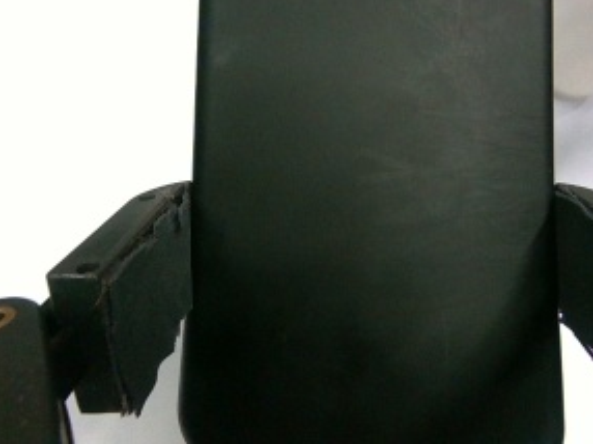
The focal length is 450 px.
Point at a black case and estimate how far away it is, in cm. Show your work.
Pixel: (372, 335)
Edges: (193, 195), (550, 195)
Span in pixels = 550 - 193 = 357 px
Actual span: about 7.3 cm
Distance = focal length * actual span / span in pixels = 450 * 7.3 / 357 = 9.2 cm
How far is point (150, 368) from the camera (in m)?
0.075
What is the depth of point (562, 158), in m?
0.236
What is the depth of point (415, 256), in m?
0.089
